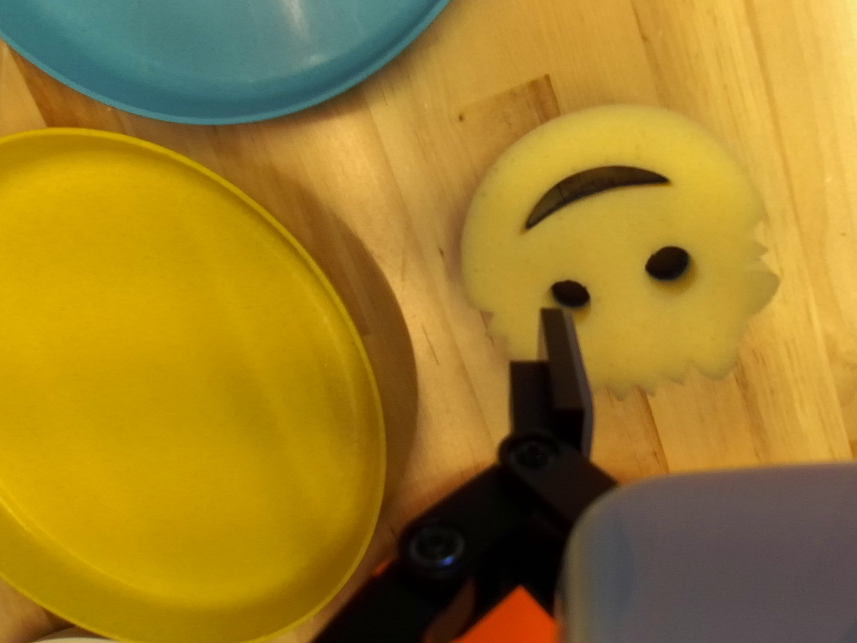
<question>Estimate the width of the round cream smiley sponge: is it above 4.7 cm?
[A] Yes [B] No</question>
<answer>A</answer>
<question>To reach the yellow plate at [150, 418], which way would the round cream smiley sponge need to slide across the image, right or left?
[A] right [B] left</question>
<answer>B</answer>
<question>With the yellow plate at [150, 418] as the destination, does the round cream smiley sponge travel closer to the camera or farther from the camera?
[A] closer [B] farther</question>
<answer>B</answer>
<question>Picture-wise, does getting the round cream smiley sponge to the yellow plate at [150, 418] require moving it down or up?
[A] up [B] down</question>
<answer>B</answer>
